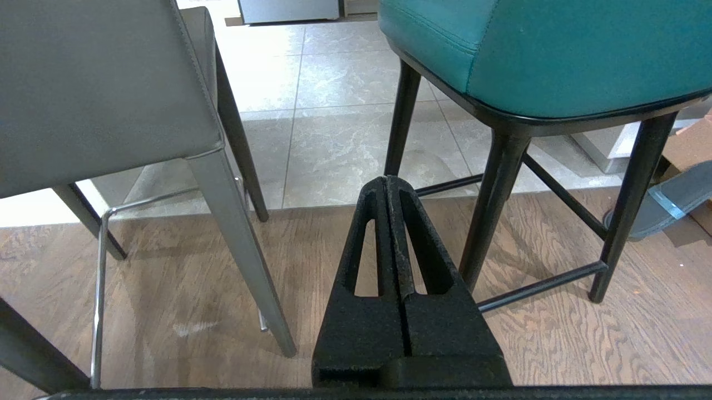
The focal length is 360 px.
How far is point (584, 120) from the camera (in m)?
0.390
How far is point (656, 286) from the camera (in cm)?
84.3
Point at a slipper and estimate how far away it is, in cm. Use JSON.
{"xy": [673, 198], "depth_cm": 87.5}
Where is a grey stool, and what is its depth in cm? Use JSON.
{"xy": [117, 101], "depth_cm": 32.1}
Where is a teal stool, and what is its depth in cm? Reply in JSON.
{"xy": [557, 67], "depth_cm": 33.3}
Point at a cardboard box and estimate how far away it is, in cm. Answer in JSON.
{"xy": [688, 148], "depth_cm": 93.5}
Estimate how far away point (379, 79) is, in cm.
164.9
